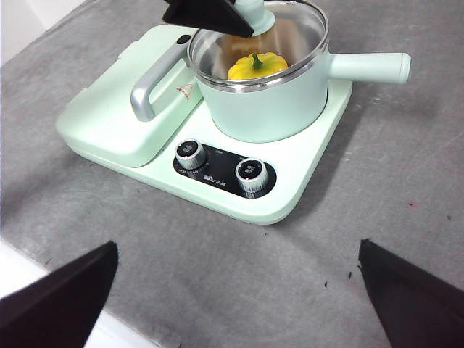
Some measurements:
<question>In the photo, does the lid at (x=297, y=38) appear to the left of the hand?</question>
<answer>No</answer>
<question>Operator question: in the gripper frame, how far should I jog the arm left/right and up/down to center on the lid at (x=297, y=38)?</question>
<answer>It's 7.0 cm to the right and 8.1 cm up in the gripper's frame.</answer>
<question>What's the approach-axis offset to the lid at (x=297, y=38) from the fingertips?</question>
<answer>I'd say 31.4 cm.</answer>
